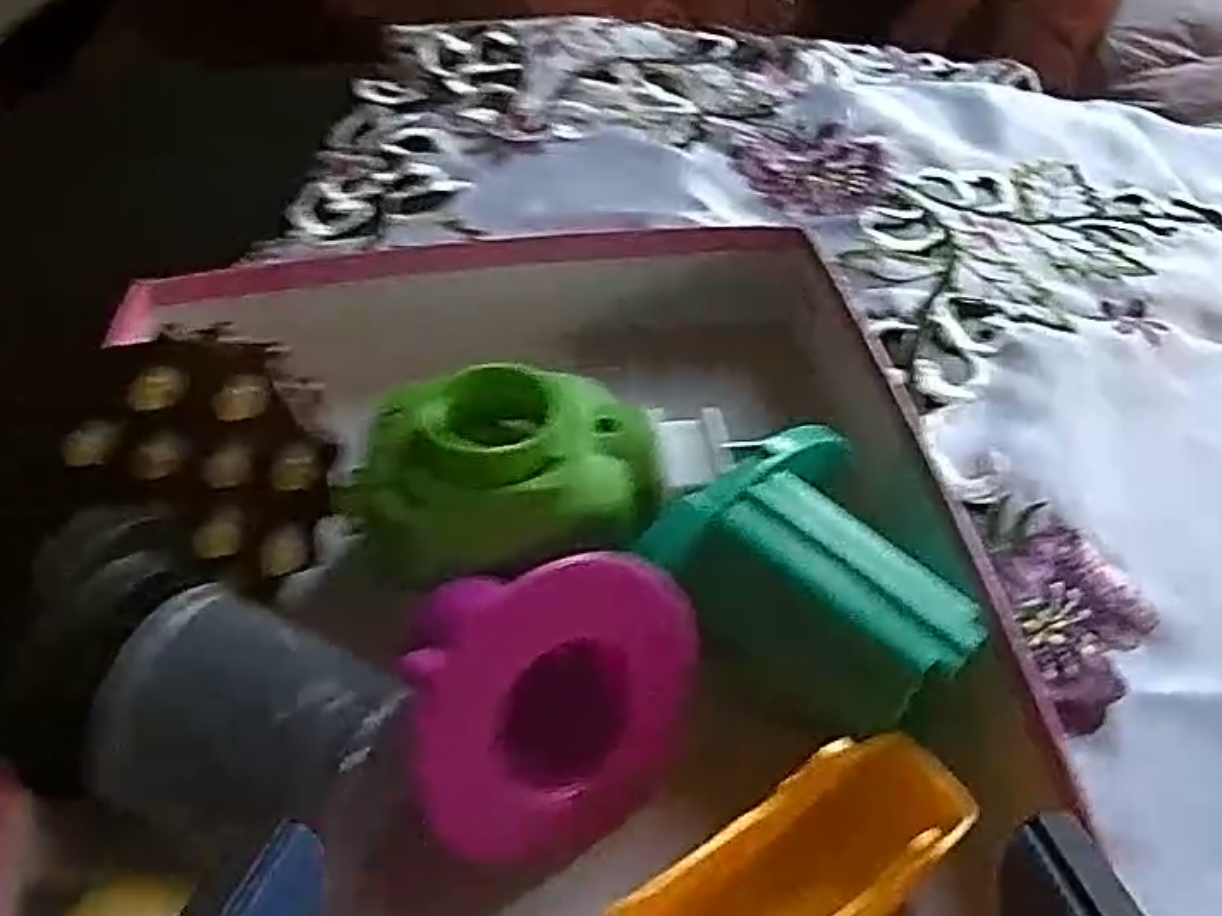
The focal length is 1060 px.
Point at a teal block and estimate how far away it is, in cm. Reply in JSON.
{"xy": [822, 580], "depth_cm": 19.3}
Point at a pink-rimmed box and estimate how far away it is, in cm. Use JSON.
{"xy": [513, 253], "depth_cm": 27.8}
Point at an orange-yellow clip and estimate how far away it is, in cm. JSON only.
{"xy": [788, 906], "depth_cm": 17.1}
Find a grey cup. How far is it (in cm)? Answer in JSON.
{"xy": [238, 726], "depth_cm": 15.8}
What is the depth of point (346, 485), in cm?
21.9
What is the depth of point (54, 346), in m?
0.287
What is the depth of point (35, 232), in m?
0.332
